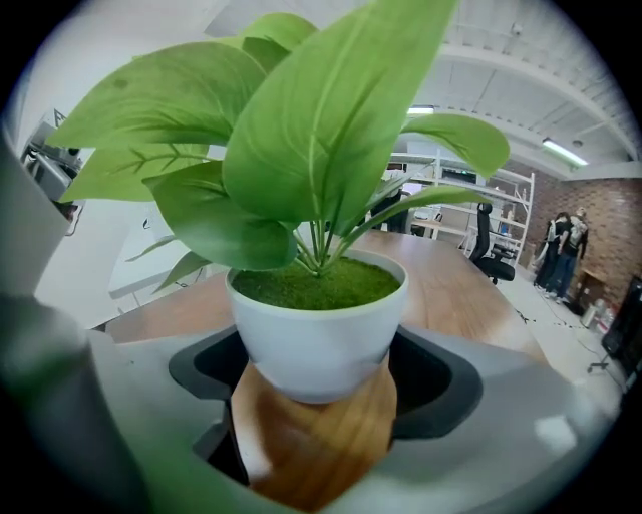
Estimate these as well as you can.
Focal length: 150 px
**Question:** distance camera pixel 399,215
A rough figure will do.
**Answer:** about 1.5m

**Question:** distance camera pixel 422,142
A rough figure will do.
**Answer:** about 2.6m

**Question:** distance camera pixel 448,252
A rough figure will do.
**Answer:** about 0.5m

**Question:** distance camera pixel 422,276
A rough figure will do.
**Answer:** about 0.3m

**Question:** distance camera pixel 189,308
A rough figure will do.
**Answer:** about 0.2m

**Question:** distance camera pixel 403,137
A rough figure will do.
**Answer:** about 2.6m

**Question:** What's the depth of pixel 383,225 in this frame? A rough figure will do.
**Answer:** about 1.6m

